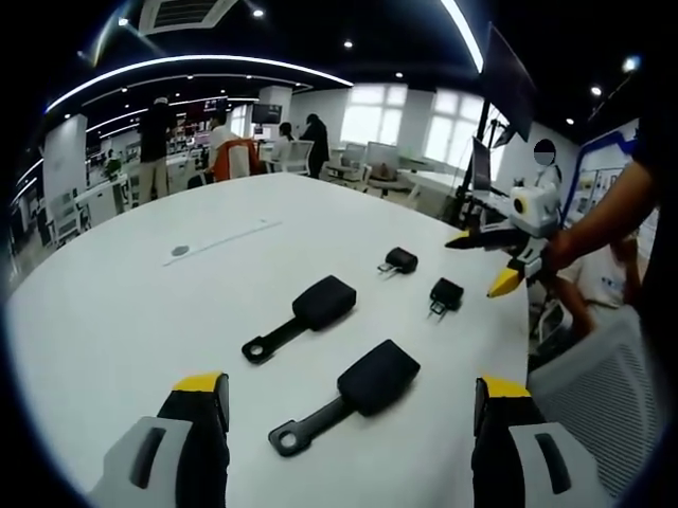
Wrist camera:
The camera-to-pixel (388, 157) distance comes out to 2.82 m.
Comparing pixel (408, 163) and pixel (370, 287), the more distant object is pixel (408, 163).
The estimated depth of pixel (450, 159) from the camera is 3.75 m.
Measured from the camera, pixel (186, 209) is 0.56 m away.
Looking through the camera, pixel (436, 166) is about 3.95 m away.
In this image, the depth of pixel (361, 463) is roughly 0.14 m.
